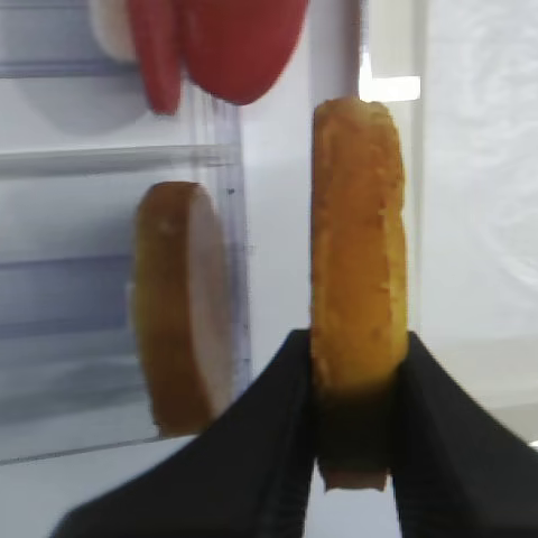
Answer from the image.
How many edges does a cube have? A cube has 12 edges.
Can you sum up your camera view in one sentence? A dark gripper is holding a long orange-brown item that looks like bread, above a pale surface with a clear container to the left.
How wide is the bun at (359,270) where the fingers would close on it in millimeters? 17
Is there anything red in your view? Yes, there are red objects near the top.
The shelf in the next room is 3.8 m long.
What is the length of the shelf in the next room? The shelf in the next room is 3.8 m long.
Length of the bun at (359,270) (longest side) in millimeters? 80
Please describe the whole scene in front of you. Dark gripper fingers come in from the bottom and hold an elongated orange-brown item upright in the view. To its left, a clear or pale container holds a brown item with a pale side, and red objects sit near the top. The surfaces around them are mostly white and light grey.
